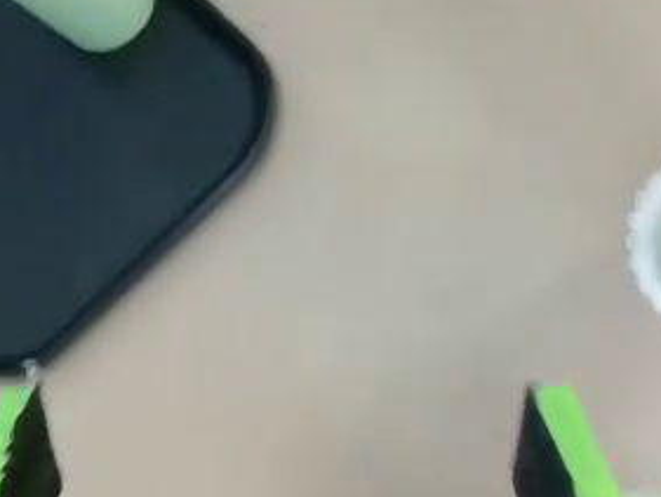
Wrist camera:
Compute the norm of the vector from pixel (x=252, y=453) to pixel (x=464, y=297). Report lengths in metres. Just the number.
0.141
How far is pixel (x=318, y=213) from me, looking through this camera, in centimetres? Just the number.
47.5
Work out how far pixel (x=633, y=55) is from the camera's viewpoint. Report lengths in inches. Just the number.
18.1
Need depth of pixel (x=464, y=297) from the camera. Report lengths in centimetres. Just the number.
45.2
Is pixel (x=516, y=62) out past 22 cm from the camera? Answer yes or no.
yes
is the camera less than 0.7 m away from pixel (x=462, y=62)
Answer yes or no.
yes
